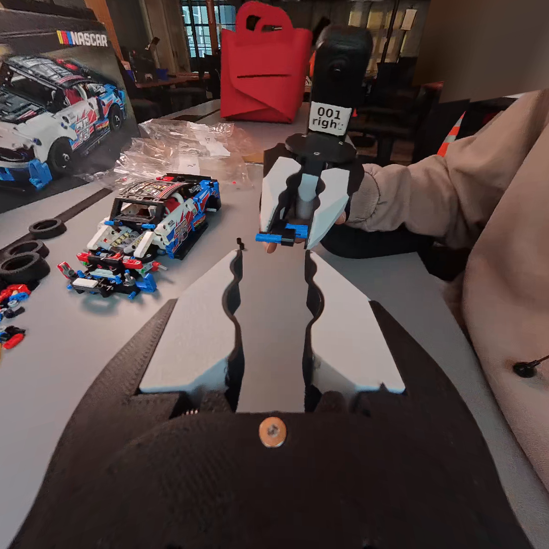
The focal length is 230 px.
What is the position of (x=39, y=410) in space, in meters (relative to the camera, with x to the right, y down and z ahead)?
(-0.187, 0.108, 0.183)

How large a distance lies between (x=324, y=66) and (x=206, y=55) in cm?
319.5

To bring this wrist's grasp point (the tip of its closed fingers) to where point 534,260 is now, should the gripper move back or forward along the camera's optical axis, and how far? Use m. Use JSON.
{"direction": "forward", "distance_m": 0.043}

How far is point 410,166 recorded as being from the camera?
0.349 meters

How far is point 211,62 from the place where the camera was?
2482mm

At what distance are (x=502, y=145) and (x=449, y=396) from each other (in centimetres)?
35.3

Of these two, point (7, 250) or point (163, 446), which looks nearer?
point (163, 446)

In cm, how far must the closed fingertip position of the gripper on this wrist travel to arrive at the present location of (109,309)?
22.0

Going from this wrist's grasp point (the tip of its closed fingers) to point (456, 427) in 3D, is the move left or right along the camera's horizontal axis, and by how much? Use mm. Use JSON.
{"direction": "right", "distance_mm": 43}

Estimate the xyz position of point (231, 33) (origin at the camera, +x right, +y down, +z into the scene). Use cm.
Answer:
(-14.3, -79.4, 76.1)

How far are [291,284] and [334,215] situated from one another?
130 mm

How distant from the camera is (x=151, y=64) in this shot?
2519 mm

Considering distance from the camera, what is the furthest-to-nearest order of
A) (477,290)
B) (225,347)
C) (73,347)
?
(477,290) → (73,347) → (225,347)

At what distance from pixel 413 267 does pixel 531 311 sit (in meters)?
0.137

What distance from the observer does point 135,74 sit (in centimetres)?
234.3

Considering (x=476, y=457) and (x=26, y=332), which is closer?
(x=476, y=457)

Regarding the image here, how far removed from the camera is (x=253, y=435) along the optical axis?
0.050 metres

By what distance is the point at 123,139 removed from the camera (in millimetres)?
557

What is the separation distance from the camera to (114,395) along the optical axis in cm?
6.0

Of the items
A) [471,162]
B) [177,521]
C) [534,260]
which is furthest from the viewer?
[471,162]

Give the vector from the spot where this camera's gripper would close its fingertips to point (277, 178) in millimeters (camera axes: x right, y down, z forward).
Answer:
(3, -69, 47)

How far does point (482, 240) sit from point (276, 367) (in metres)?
0.275

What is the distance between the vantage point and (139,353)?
0.071 metres

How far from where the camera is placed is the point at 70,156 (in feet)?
1.561

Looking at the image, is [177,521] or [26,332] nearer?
[177,521]

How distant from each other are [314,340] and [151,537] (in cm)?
5.5

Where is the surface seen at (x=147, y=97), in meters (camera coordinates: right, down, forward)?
(-1.358, -1.899, 2.466)
